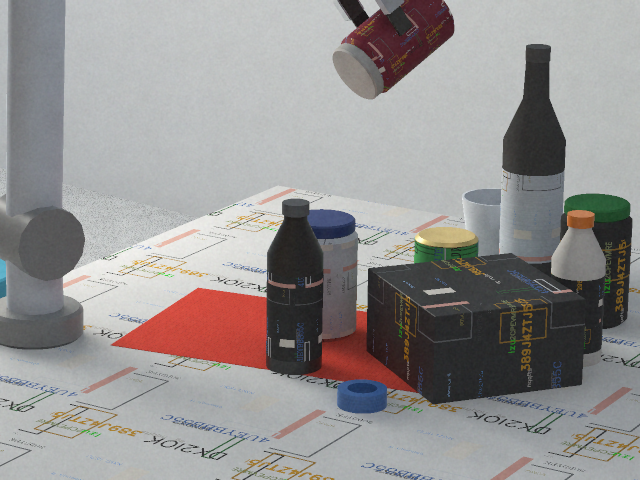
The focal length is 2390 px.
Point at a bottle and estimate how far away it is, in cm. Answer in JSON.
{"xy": [294, 294], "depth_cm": 259.7}
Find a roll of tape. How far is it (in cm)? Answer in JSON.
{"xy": [362, 396], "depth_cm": 251.0}
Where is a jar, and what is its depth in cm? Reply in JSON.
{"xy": [391, 52], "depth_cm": 286.7}
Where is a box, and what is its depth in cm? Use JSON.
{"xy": [475, 327], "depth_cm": 253.5}
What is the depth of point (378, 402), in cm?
251.7
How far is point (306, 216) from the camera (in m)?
2.60
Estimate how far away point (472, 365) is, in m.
2.55
